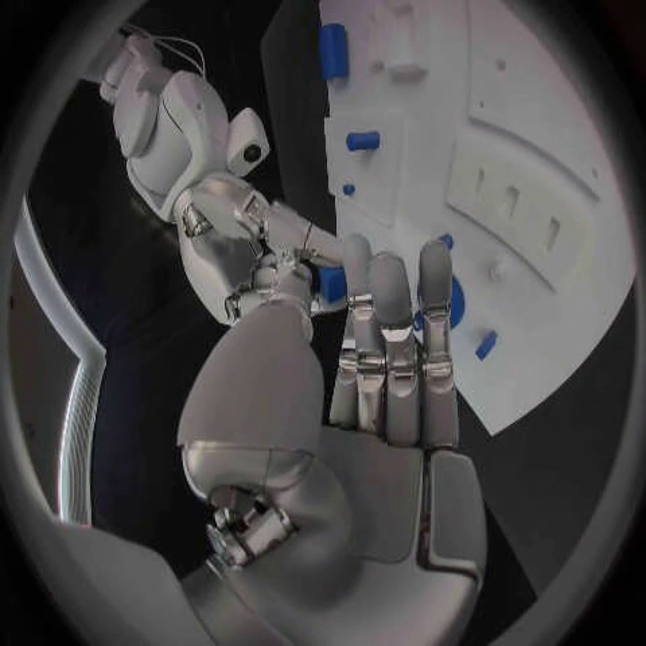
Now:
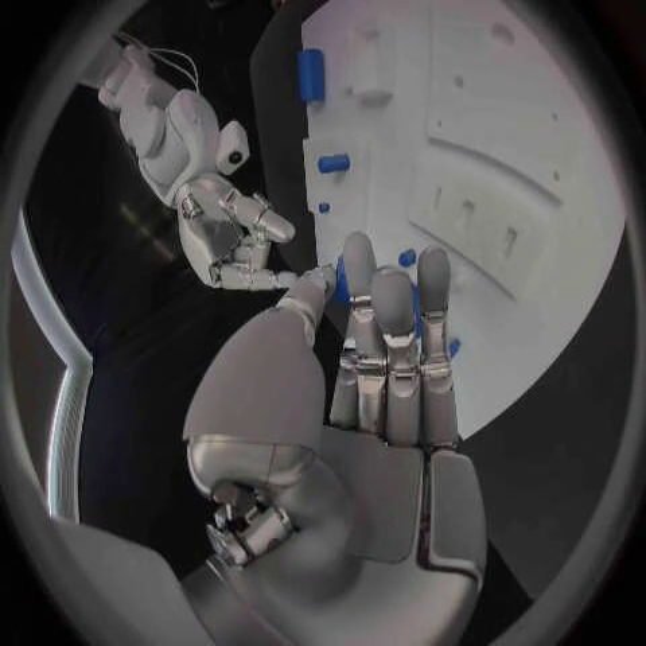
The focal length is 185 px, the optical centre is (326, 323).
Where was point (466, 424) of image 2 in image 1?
[495, 420]
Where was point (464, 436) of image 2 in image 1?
[492, 432]
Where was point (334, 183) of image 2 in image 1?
[360, 163]
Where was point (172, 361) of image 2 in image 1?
[186, 352]
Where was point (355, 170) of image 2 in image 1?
[386, 149]
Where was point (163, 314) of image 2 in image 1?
[176, 305]
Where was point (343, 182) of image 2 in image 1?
[371, 162]
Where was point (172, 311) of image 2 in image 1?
[186, 302]
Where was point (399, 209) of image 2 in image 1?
[435, 191]
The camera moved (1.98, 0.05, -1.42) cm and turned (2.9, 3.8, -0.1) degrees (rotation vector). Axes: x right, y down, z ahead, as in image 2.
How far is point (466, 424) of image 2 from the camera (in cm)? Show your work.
In image 1: (495, 420)
Lens distortion: too large to triangulate
Estimated depth ≈ 17.7 cm
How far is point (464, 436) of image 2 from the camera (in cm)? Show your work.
In image 1: (492, 432)
Lens distortion: too large to triangulate
Estimated depth ≈ 18.3 cm
